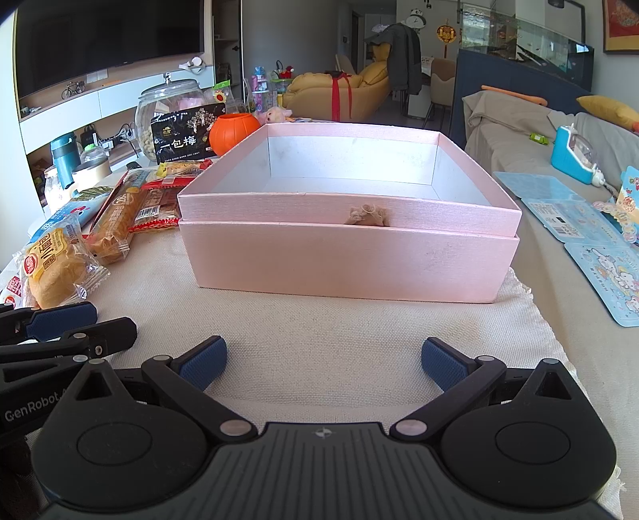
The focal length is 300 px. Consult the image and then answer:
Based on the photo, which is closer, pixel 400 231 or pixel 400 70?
pixel 400 231

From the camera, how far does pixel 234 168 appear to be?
0.690ft

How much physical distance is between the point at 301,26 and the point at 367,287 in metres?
4.635

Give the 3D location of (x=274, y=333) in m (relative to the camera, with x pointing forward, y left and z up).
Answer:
(0.160, 0.027, -0.035)

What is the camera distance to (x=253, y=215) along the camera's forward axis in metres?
0.142

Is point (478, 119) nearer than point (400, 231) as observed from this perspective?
No

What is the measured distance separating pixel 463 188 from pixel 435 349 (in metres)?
0.166

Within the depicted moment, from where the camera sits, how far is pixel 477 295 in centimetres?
16.7

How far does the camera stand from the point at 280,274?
172mm

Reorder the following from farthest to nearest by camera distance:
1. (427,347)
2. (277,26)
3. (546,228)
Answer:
(277,26) → (546,228) → (427,347)

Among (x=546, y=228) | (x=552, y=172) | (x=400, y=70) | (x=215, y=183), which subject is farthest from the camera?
(x=400, y=70)

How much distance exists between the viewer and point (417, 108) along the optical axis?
355.5cm

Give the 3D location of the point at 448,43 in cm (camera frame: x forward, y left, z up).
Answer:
(374.3, -218.1, 393.9)

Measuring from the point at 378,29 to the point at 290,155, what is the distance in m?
2.093

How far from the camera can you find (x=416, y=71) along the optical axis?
160.3 centimetres

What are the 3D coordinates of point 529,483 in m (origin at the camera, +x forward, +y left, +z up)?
(0.032, -0.036, -0.038)

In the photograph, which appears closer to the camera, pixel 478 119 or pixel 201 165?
pixel 201 165

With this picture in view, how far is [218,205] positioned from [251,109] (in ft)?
2.973

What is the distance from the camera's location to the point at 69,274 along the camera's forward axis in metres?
0.153

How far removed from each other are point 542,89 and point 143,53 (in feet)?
8.850

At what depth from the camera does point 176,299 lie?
0.180 meters

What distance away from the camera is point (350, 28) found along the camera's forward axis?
14.696 ft

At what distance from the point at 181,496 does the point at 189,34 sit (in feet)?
9.178
